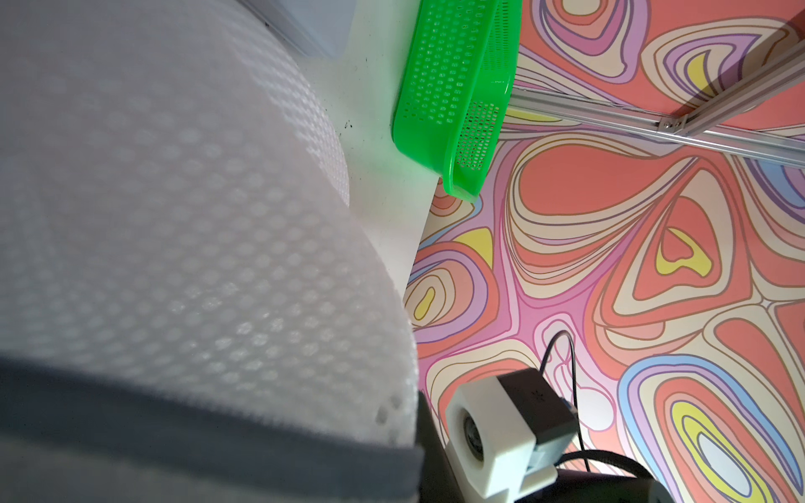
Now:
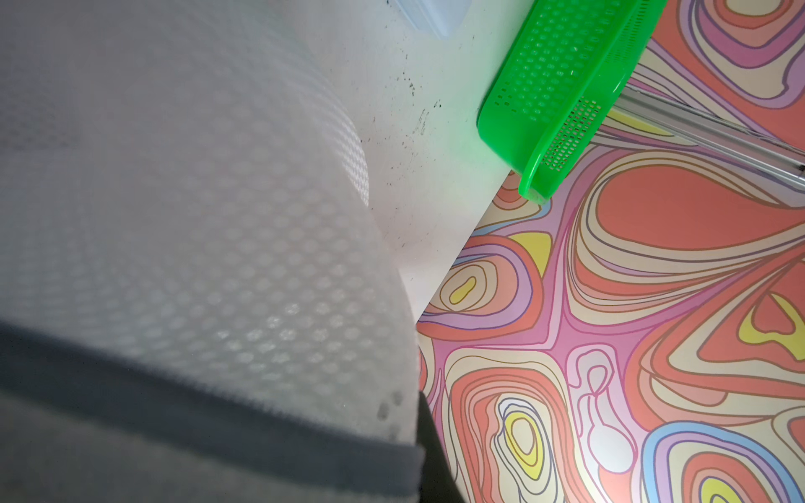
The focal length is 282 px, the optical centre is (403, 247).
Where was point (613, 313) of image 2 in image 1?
[559, 282]
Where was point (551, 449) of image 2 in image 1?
hidden
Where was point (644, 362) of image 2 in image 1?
[596, 318]
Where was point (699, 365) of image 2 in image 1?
[637, 305]
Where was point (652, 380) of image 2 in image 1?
[606, 332]
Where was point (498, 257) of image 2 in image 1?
[449, 262]
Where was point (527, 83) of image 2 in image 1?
[426, 93]
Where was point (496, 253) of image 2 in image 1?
[446, 258]
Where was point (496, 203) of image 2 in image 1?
[433, 211]
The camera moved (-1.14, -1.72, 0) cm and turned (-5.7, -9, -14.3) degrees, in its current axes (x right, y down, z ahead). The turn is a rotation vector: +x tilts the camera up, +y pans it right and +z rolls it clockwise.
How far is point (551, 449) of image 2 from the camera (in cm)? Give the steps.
Match in image 1: hidden, so can't triangulate
Depth ~ 65.6 cm
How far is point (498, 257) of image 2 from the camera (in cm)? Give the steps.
Match in image 1: (449, 262)
Lens distortion: small
Without the rotation = (449, 262) rotated by (5.7, 9, 14.3) degrees = (494, 251)
Parallax in y = 251 - 257 = -6 px, too small to triangulate
Depth ~ 70.9 cm
